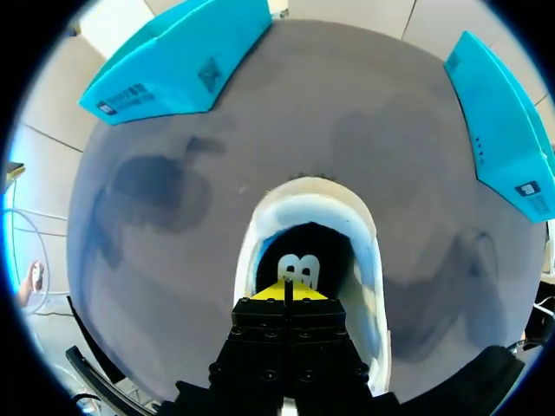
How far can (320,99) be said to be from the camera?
196mm

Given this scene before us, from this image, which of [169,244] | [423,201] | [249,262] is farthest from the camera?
[169,244]

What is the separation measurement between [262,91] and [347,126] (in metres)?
0.123

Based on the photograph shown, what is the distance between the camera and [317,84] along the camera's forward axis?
0.200 metres

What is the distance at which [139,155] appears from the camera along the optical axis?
8.54 inches

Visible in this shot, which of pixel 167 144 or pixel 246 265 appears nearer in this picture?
pixel 246 265

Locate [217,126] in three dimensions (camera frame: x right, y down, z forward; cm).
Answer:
(-9.4, -11.2, 20.4)

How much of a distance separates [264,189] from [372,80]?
0.226 metres

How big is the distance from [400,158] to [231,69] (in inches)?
10.69

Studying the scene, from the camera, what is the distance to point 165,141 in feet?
0.697

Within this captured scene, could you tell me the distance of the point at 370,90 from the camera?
0.193m

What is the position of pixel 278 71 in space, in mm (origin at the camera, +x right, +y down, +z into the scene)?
(-16, -209, 210)

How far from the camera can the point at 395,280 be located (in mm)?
162

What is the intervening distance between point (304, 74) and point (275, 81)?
4.4 cm

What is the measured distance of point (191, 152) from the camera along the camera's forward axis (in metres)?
0.203

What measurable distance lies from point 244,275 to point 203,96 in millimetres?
227

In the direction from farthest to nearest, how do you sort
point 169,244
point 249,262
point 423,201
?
point 169,244
point 423,201
point 249,262

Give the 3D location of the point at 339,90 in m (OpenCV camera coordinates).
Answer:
(0.066, -0.163, 0.196)

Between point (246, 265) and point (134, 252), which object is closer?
point (246, 265)

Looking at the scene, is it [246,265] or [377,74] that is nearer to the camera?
[246,265]

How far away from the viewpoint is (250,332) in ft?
0.218

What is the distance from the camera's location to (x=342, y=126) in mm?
189

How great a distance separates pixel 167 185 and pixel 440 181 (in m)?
0.352
